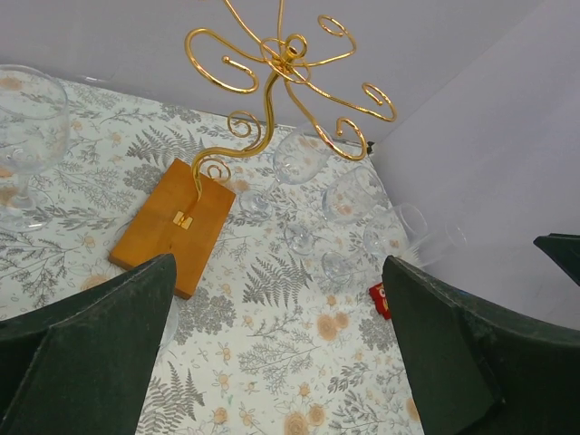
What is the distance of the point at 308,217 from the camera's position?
735 mm

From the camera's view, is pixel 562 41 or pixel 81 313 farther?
pixel 562 41

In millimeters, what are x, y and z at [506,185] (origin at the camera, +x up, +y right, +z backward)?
(79, 495, -780)

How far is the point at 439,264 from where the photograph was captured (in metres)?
0.89

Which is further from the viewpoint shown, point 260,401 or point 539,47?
point 539,47

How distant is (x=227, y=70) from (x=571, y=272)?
25.09 inches

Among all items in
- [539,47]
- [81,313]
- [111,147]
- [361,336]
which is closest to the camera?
[81,313]

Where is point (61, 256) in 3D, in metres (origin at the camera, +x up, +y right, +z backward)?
(-0.044, -0.276, -0.439)

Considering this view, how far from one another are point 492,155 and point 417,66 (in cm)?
27.0

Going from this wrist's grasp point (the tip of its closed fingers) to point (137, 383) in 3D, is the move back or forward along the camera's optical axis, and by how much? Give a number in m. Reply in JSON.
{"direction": "back", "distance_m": 0.038}

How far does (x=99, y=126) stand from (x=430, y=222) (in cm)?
77.9

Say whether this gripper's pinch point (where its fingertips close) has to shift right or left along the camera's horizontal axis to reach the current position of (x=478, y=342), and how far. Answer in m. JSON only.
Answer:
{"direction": "right", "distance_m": 0.045}

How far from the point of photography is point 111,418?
95 millimetres

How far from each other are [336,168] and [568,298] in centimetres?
54.6

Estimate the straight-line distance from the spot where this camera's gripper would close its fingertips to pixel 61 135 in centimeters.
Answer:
31.8

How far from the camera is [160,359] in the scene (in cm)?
44.2

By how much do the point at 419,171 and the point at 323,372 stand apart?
2.045ft

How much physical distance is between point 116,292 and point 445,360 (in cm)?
9.1

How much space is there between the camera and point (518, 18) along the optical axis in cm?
78.0

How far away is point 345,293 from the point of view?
0.68 meters

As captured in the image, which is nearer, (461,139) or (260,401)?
(260,401)

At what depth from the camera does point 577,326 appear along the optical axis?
0.67 metres

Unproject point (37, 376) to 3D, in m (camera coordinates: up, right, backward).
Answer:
(-0.029, -0.046, -0.066)

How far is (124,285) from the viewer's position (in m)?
0.10

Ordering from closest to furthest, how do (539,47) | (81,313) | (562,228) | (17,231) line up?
1. (81,313)
2. (17,231)
3. (562,228)
4. (539,47)

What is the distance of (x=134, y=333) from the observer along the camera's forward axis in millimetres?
108

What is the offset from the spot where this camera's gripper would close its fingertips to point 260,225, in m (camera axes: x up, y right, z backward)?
(0.010, -0.039, -0.502)
